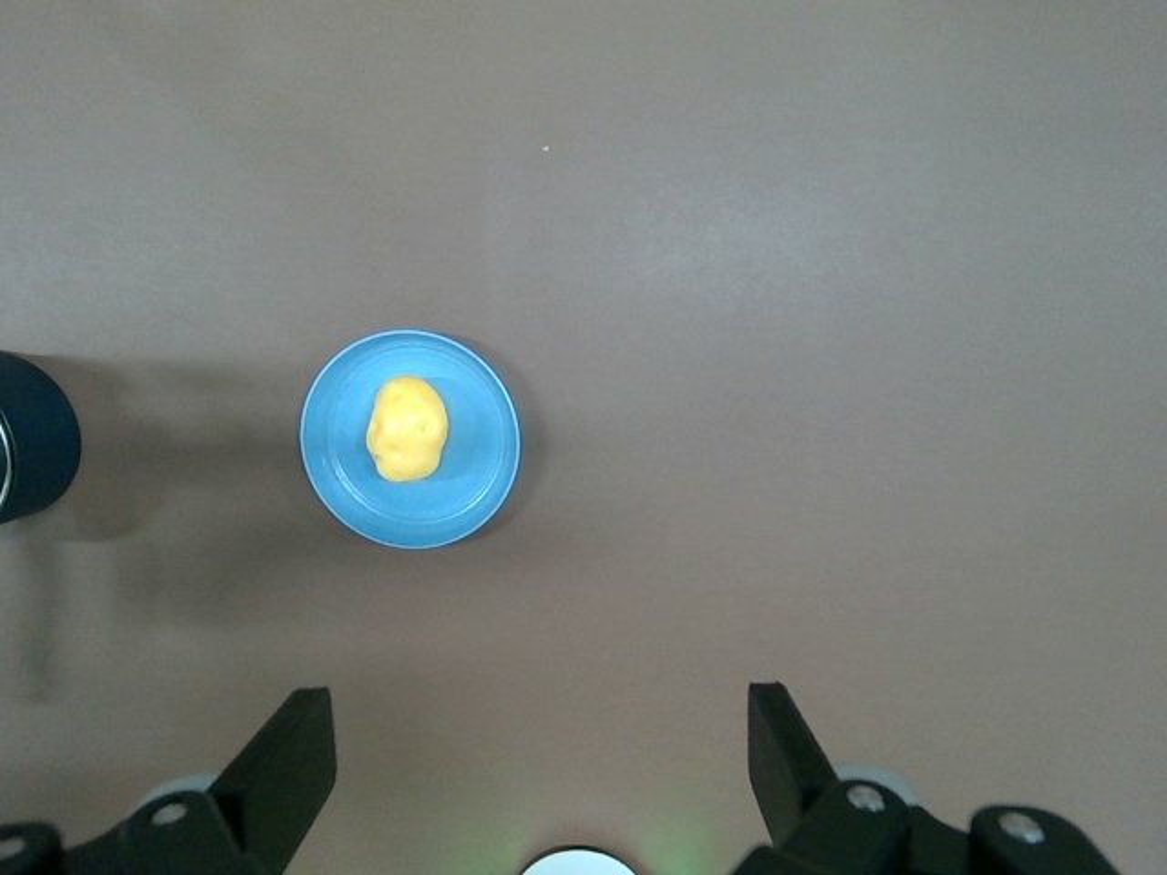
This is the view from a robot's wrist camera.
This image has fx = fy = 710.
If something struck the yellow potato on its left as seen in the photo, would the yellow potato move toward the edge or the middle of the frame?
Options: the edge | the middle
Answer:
the middle
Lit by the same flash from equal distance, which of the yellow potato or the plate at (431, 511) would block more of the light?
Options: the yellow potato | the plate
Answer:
the plate
